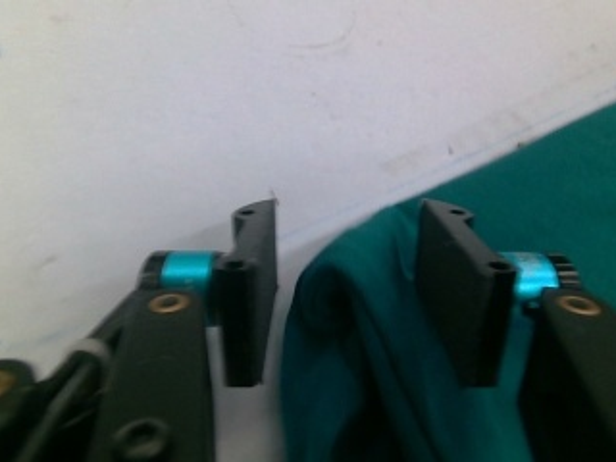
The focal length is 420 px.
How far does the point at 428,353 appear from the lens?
94 mm

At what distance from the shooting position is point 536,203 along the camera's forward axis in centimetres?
13.2

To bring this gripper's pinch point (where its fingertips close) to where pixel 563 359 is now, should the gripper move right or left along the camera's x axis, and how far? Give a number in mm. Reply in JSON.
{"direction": "right", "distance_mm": 27}

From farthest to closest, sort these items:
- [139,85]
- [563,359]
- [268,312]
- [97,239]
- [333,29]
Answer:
1. [333,29]
2. [139,85]
3. [97,239]
4. [268,312]
5. [563,359]

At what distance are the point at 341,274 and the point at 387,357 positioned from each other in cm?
2.0

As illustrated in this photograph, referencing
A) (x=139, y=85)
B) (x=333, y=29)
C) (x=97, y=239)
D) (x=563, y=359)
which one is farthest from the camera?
(x=333, y=29)

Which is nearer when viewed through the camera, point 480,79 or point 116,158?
point 116,158

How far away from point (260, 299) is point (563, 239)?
0.099 meters

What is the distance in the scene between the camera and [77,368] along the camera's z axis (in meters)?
0.061

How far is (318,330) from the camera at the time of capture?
9.2 cm

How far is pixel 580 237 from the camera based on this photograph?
128 millimetres

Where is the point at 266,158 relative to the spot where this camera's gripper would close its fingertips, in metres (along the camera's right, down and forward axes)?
(-0.023, -0.029, 0.014)

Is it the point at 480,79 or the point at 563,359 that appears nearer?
the point at 563,359

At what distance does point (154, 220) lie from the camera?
4.43 inches

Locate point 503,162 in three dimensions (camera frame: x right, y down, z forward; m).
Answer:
(0.067, -0.023, 0.142)

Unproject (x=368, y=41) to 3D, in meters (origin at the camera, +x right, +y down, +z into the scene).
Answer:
(0.023, -0.073, 0.160)

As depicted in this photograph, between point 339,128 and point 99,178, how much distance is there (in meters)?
0.074

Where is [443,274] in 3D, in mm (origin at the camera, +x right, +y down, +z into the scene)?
(29, 9, 88)

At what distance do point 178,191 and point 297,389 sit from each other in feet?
0.209

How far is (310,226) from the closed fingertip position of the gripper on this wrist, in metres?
0.015

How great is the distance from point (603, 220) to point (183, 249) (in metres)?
0.132

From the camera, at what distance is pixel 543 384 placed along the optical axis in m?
0.066

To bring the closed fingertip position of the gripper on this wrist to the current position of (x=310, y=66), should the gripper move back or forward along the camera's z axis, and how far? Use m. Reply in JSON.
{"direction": "forward", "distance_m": 0.034}

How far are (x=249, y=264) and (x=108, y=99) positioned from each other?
3.36 inches

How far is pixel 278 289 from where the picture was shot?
0.313ft

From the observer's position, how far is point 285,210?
122 millimetres

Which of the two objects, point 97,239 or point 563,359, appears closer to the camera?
point 563,359
